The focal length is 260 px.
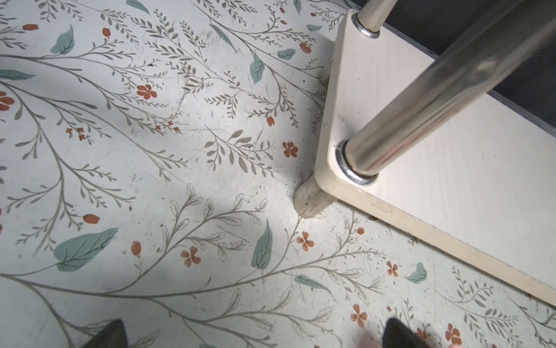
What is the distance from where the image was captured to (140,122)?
7.34 inches

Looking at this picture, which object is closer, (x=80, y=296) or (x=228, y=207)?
(x=80, y=296)

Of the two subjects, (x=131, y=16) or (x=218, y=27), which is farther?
(x=218, y=27)

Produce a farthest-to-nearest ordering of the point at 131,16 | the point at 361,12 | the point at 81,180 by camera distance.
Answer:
the point at 361,12
the point at 131,16
the point at 81,180

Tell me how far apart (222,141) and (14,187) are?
133 mm

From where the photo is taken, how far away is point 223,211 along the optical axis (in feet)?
0.601

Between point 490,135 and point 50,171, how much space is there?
0.357 m

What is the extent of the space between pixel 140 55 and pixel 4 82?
0.304ft

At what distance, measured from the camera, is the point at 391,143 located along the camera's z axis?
141 millimetres

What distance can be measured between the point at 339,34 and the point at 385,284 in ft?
0.682

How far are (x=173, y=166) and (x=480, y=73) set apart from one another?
171 millimetres

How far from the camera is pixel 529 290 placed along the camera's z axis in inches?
8.01

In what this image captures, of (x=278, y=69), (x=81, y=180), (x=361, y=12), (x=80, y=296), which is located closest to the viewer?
(x=80, y=296)

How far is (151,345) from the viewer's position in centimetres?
13.0

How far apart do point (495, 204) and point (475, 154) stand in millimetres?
44

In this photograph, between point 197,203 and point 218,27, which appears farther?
point 218,27

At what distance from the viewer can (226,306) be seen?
156 millimetres

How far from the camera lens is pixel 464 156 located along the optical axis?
22.7cm

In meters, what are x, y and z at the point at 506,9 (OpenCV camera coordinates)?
(0.076, -0.052, 0.098)

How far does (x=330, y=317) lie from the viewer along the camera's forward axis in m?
0.182

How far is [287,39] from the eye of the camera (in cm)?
31.8

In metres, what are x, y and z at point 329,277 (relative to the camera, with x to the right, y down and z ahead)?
(0.037, 0.073, 0.197)

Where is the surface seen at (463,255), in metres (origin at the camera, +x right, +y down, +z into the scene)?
(0.125, 0.052, 0.187)
